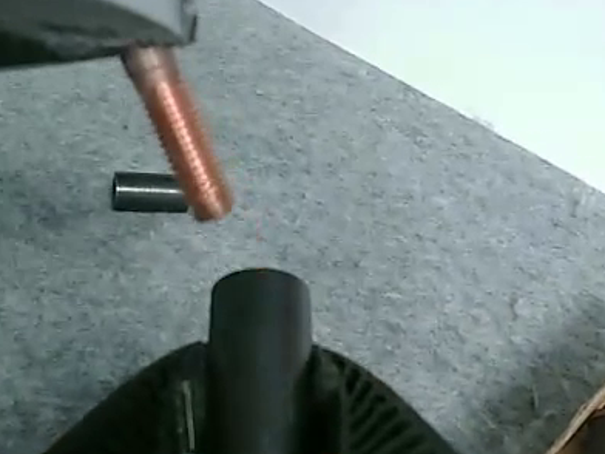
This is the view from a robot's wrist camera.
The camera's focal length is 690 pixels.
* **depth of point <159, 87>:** 4.7 inches
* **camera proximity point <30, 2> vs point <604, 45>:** point <30, 2>
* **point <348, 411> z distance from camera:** 4.4 inches
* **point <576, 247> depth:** 15.5 inches
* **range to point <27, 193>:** 12.2 inches
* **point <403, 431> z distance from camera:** 4.1 inches
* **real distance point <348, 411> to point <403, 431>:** 0.4 inches
